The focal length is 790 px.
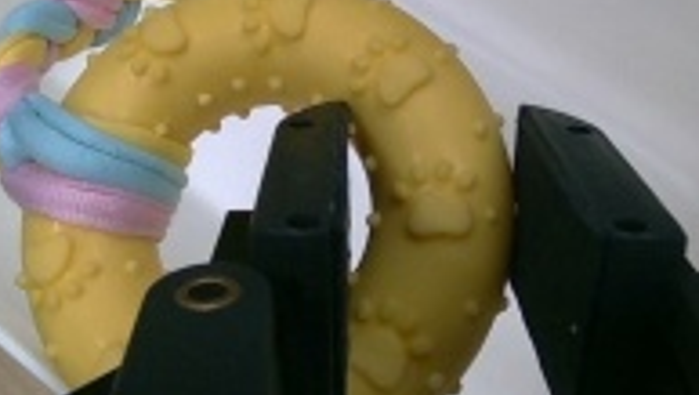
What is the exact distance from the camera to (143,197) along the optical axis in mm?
105

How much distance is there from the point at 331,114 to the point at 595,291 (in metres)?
0.041

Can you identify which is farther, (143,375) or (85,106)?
(85,106)

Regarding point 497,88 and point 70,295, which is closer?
point 70,295

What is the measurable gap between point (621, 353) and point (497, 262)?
23 millimetres

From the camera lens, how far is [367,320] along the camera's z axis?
0.099m

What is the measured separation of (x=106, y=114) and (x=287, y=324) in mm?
44

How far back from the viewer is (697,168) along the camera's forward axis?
0.262 metres

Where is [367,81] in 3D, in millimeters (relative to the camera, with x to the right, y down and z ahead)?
(2, -16, 105)

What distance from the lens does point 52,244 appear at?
102 millimetres

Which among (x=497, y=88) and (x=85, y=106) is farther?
(x=497, y=88)

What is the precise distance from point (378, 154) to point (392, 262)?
15 millimetres

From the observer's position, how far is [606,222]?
0.252ft

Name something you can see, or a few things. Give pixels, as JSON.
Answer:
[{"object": "yellow rubber ring toy", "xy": [219, 52]}]

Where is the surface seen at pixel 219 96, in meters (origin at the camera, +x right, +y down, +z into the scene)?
(-0.018, -0.014, 0.110)

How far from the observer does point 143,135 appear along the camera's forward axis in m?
0.106

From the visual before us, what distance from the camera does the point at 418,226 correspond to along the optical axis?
9.8cm

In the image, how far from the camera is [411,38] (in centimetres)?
10.5
